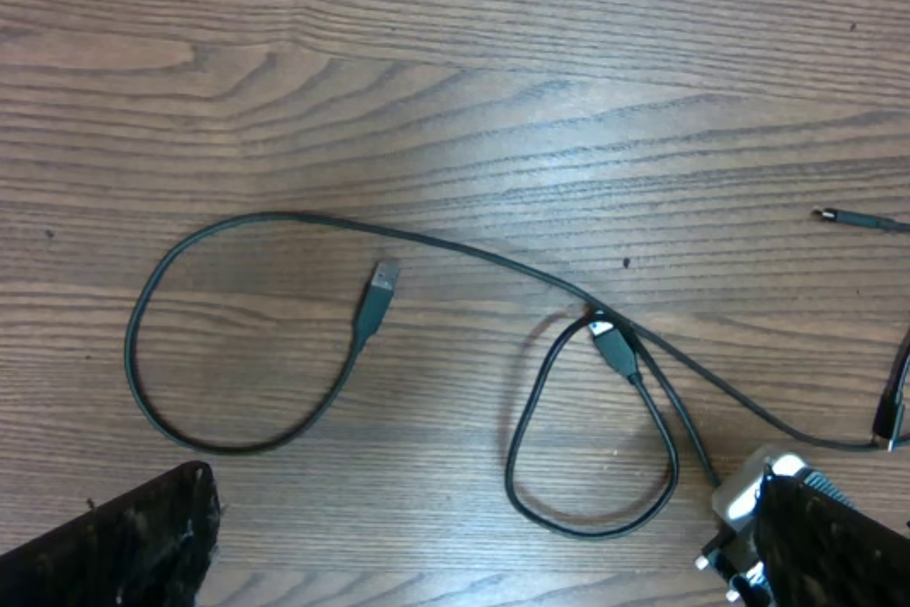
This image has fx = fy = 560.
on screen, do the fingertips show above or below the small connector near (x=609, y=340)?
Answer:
below
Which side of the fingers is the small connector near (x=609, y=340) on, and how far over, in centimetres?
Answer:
right by 6.2
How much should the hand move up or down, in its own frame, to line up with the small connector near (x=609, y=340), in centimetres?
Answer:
down by 8.1
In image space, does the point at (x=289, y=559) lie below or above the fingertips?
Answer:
below
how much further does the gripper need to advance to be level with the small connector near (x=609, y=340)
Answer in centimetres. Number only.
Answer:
19.3
